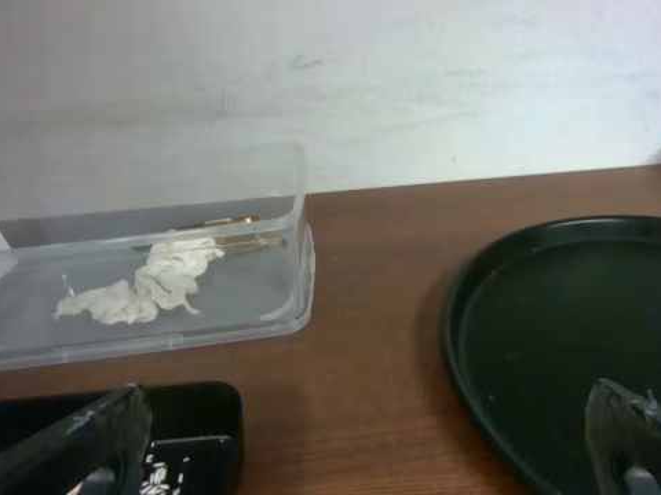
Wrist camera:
Prompt: Can you estimate how far pixel (266, 237) is from the white wall at (344, 69) (inches)? Round it.
Response: Looks like 13 inches.

Prompt: Pixel (307, 167) — depth (inches)? Round it.
Response: Approximately 24 inches.

Prompt: Am I right that the white wall at (344, 69) is closer to the camera than pixel (302, 333), or not? (Y/N)
Response: N

Prompt: How far does the camera sit from pixel (395, 279) (inches)? Round it.
Response: 17 inches or so.

